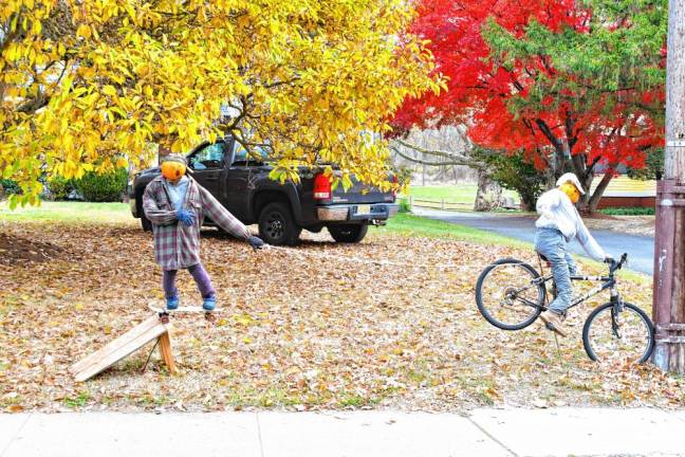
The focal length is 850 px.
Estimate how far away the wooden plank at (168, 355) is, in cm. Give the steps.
Endpoints: (164, 332), (173, 373)
Real size ≈ 32.0 cm
Apparent size = √((173 − 164)² + (373 − 332)²) = 42 px
Depth = focal length × real size ÷ apparent size = 850 × 32.0 ÷ 42 = 647.6 cm
